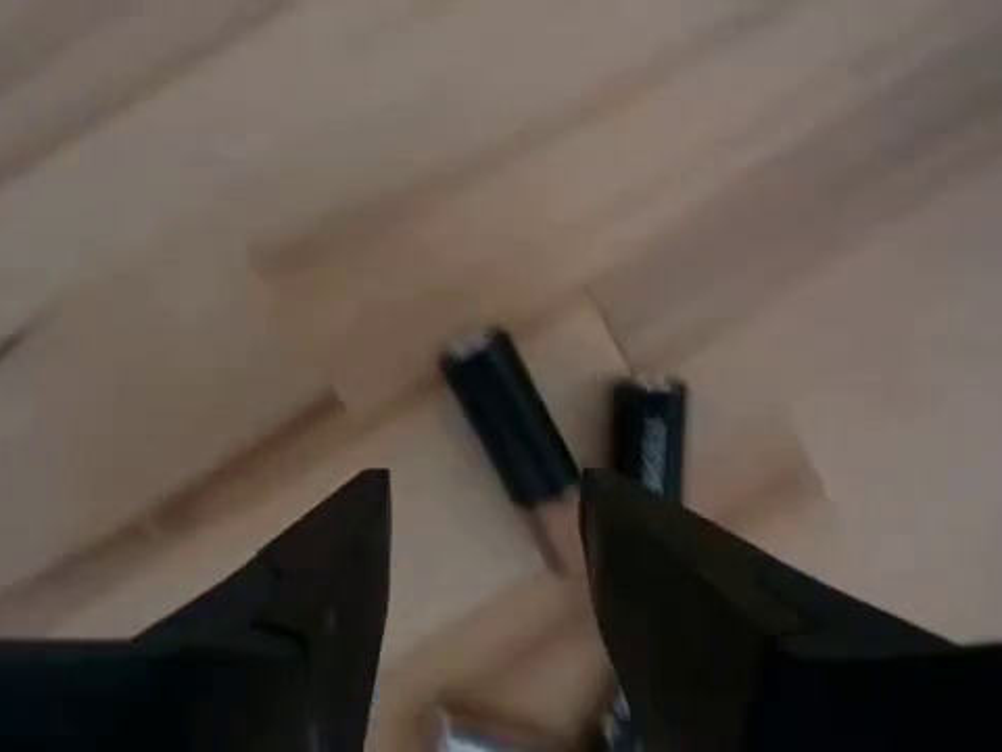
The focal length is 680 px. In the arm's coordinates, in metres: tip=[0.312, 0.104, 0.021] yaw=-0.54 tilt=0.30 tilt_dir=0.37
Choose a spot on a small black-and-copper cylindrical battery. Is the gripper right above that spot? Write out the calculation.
Small black-and-copper cylindrical battery: pixel (485, 368)
Spot straight below the gripper: (449, 468)
Error right in the picture ≈ 0.005 m
Error up in the picture ≈ 0.021 m
Picture right, in the arm's axes = (cos(yaw), sin(yaw)) = (cos(-0.54), sin(-0.54)) = (0.858, -0.514)
Picture up, in the arm's axes = (-sin(yaw), cos(yaw)) = (0.514, 0.858)
Move = error right × picture right + error up × picture up = 0.005 × (0.858, -0.514) + 0.021 × (0.514, 0.858) = (0.015, 0.015) m
Target = tip + move = (0.312, 0.104) + (0.015, 0.015) = (0.327, 0.119) m
Length of the move = √(0.015² + 0.015²) = 0.021 m
Lined up (within 0.02 m)? 0.021 ≥ 0.02, so no
